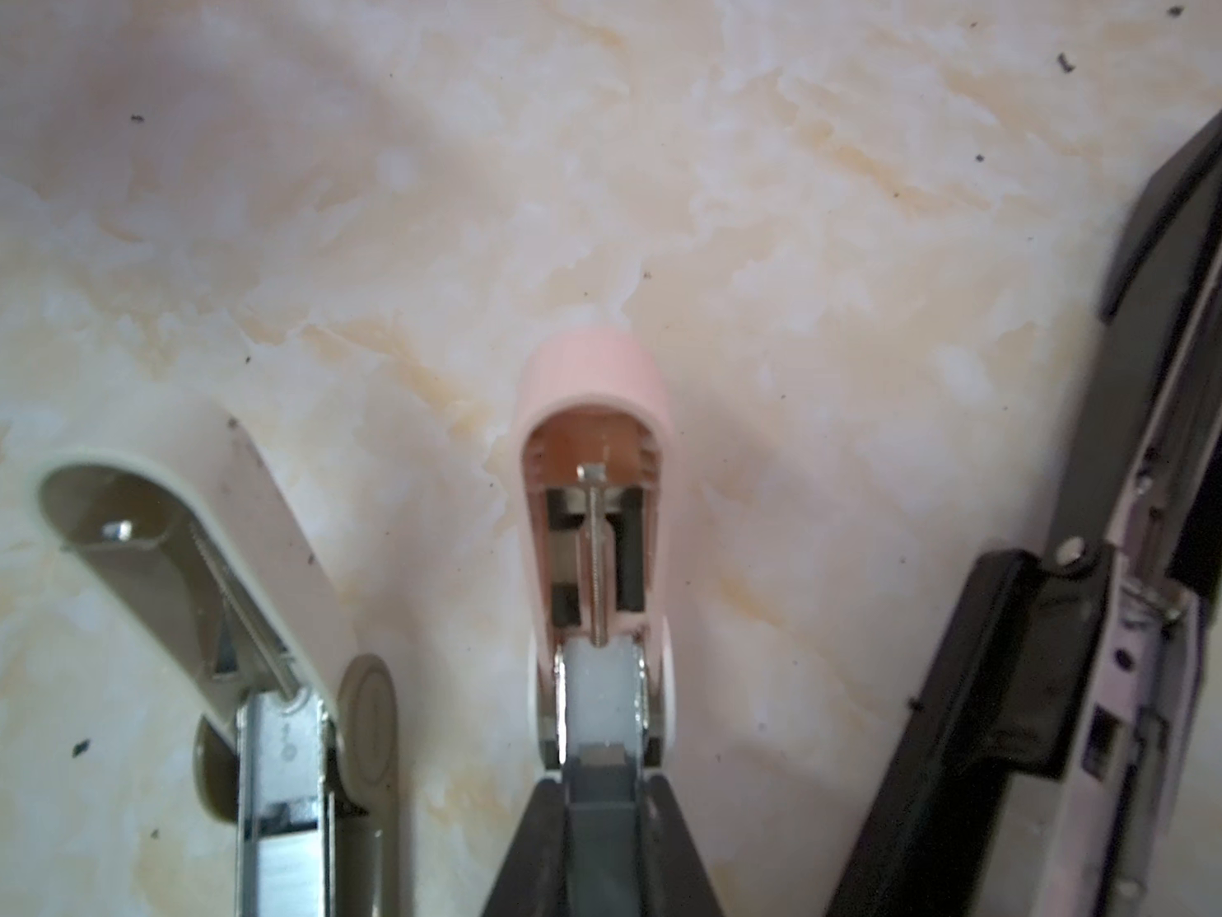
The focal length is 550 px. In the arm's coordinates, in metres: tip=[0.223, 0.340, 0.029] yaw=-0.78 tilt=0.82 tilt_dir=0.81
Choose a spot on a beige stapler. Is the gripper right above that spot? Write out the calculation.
Beige stapler: at (222, 547)
Going straight down, the gripper lands at: (592, 809)
Gap right in the picture ≈ -0.048 m
Gap up in the picture ≈ 0.034 m
Picture right, in the arm's axes = (cos(yaw), sin(yaw)) = (cos(-0.78), sin(-0.78)) = (0.711, -0.703)
Picture up, in the arm's axes = (-sin(yaw), cos(yaw)) = (0.703, 0.711)
Move = gap right · picture right + gap up · picture up = -0.048 · (0.711, -0.703) + 0.034 · (0.703, 0.711) = (-0.010, 0.058) m
Target = tip + move = (0.223, 0.340) + (-0.010, 0.058) = (0.213, 0.398) m
Distance to move = √((-0.010)² + 0.058²) = 0.059 m
Lined up (within 0.02 m)? 0.059 ≥ 0.02, so no
